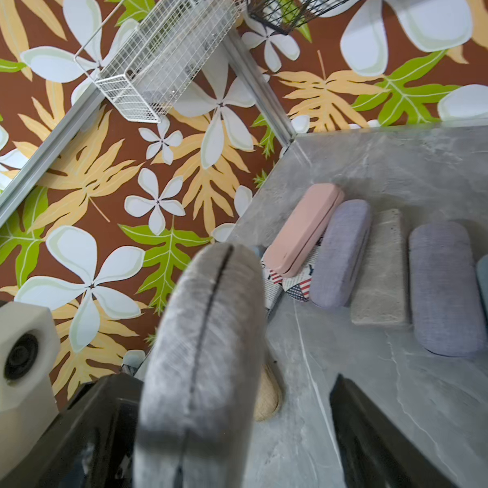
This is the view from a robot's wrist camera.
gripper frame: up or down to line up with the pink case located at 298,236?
down

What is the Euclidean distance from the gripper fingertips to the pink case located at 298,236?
0.372 m

